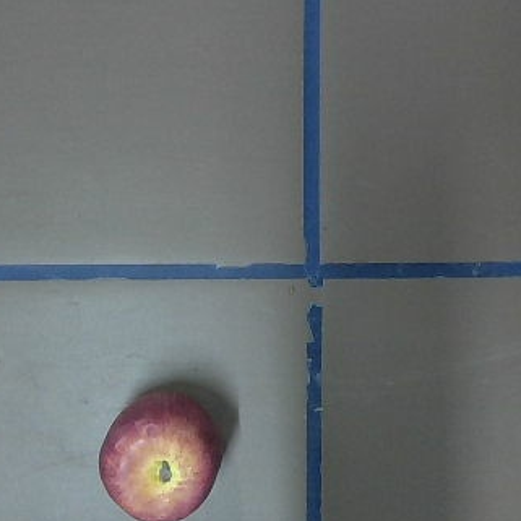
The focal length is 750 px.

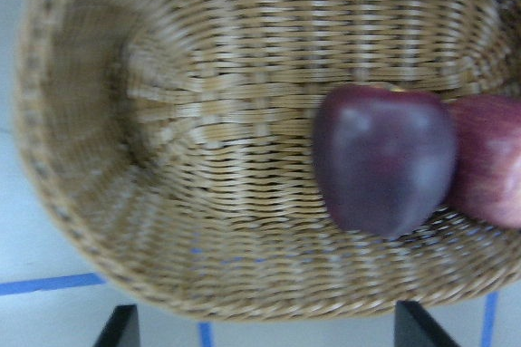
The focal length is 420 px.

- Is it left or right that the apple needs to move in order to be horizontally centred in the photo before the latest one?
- right
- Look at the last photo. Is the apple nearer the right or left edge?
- right
